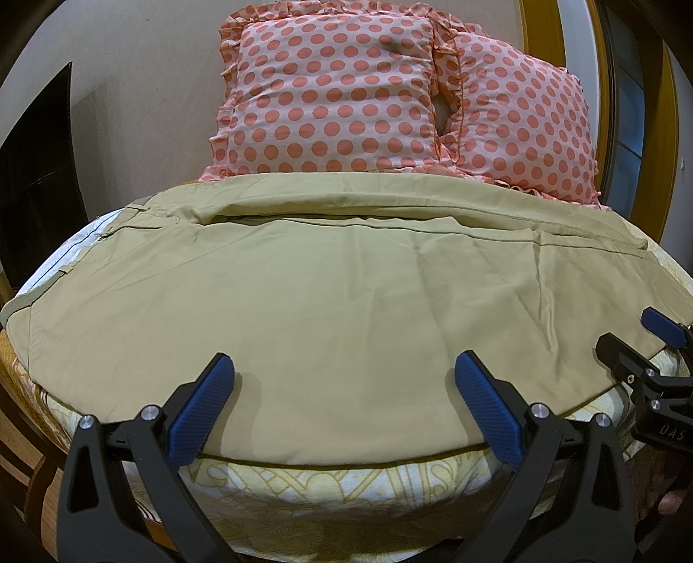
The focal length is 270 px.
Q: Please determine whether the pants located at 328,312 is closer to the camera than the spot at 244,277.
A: Yes
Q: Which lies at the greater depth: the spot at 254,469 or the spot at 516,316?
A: spot at 516,316
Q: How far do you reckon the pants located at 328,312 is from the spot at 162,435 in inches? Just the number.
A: 4.2
